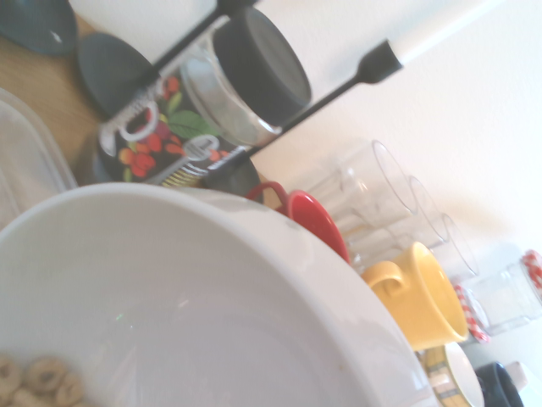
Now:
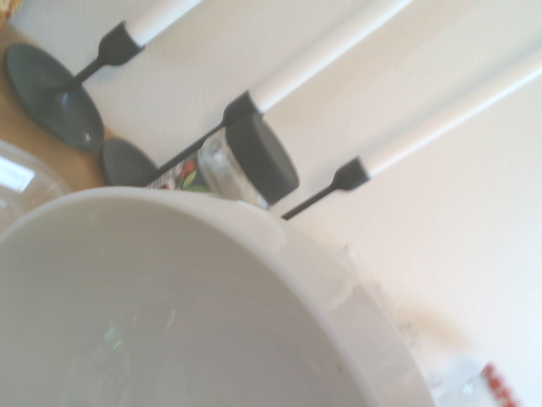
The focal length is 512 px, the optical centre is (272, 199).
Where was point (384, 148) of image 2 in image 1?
[420, 24]
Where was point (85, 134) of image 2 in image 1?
[53, 34]
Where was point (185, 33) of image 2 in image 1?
out of view
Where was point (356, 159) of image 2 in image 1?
[385, 43]
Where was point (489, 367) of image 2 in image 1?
[529, 256]
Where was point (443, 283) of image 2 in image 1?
[483, 172]
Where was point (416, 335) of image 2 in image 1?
[450, 226]
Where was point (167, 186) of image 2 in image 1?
[150, 114]
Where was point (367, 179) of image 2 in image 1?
[398, 67]
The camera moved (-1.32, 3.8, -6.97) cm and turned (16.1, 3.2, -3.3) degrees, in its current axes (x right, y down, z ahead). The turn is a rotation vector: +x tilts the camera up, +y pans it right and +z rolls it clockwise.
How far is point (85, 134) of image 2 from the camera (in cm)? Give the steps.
Same point in image 1: (53, 34)
Lens distortion: small
Without the rotation = (53, 34) rotated by (-16.1, -3.2, 3.3) degrees = (36, 168)
Disparity in x = 36 - 85 = -49 px
Pixels from centre = 36 - 272 = -236 px
Depth = (focal length * move right - pixels from centre * move ahead) / disparity = (512 * (-1.32) - (-236) * (-6.97)) / (-49) = (-675.84 - 1644.92) / (-49) = -2320.76 / (-49) = 47.4 cm
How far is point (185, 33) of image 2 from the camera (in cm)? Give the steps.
Same point in image 1: out of view, so can't triangulate
Depth by eye ~ 52.8 cm
